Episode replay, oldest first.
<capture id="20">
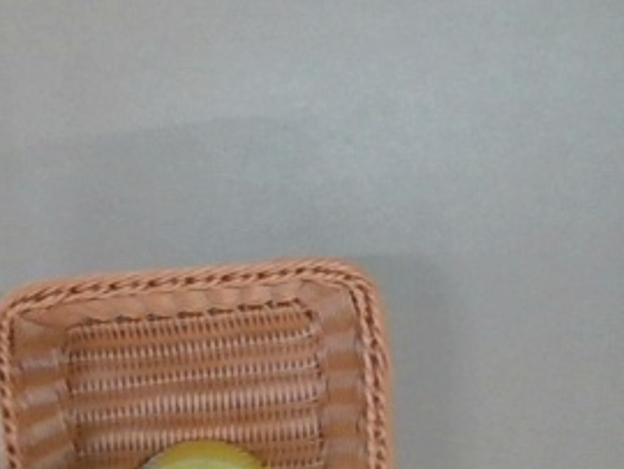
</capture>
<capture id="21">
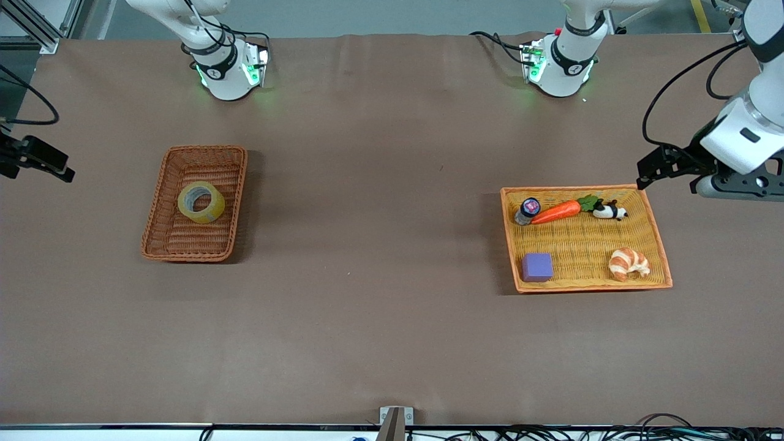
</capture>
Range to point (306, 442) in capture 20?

60.6 cm.

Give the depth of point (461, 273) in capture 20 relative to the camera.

61.4 cm.

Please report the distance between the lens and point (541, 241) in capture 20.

61.7 cm.

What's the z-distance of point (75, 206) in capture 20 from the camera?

58.8 cm.

